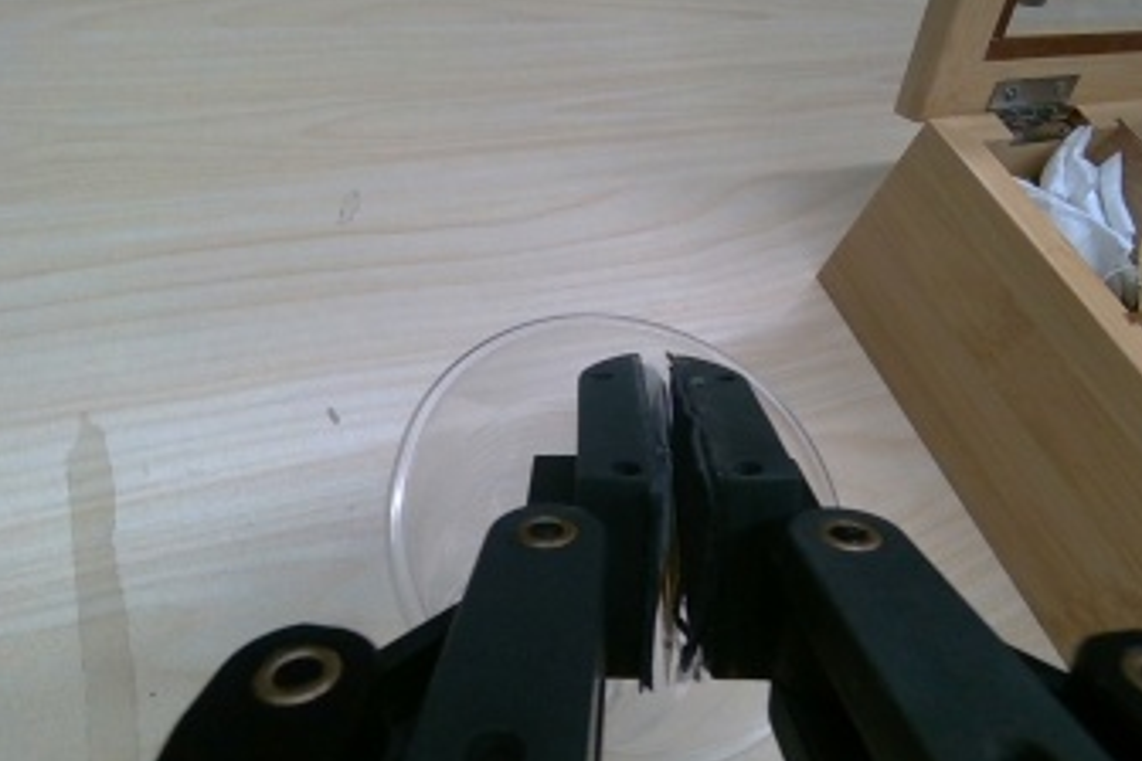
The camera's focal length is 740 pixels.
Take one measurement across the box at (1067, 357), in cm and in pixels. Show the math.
Real span ≈ 19.4 cm
Endpoints: (1067, 35), (1067, 653)
Span in the image = 653 - 35 = 618 px
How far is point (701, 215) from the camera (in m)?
0.29
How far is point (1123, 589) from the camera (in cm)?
19.8
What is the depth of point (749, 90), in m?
0.34
